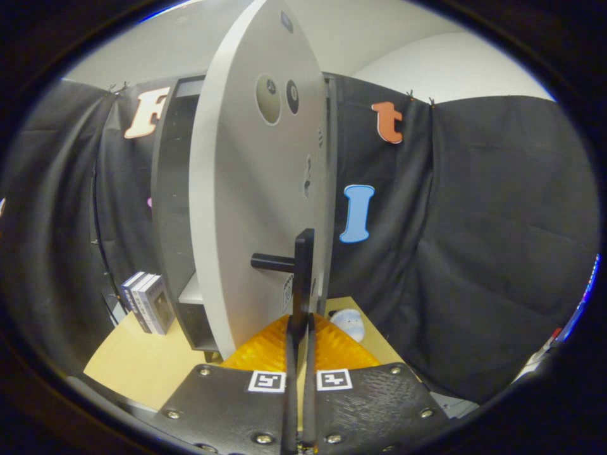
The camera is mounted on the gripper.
**Relative to the camera, is the spot at pixel x=449, y=227 farther off than the spot at pixel x=264, y=366?**
Yes

**Relative to the camera, is the spot at pixel x=262, y=342 farther off than the spot at pixel x=437, y=210?**
No

**camera to the spot at pixel x=448, y=107 distance pls
(in m)**
0.607 m

**What depth would a depth sensor at the camera report for the spot at pixel x=356, y=155, in m?**
0.702 m

**Can you tell how far the spot at pixel x=466, y=308 is from the camera, in m?**
0.562 m

